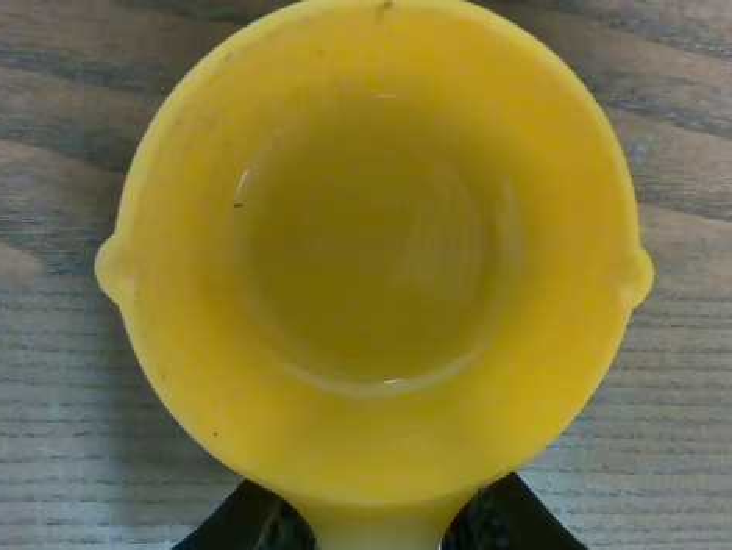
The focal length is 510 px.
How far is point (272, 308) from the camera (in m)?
0.09
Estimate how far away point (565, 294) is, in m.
0.08
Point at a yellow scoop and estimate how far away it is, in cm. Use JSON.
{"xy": [375, 264], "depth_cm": 8.8}
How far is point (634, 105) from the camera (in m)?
0.09
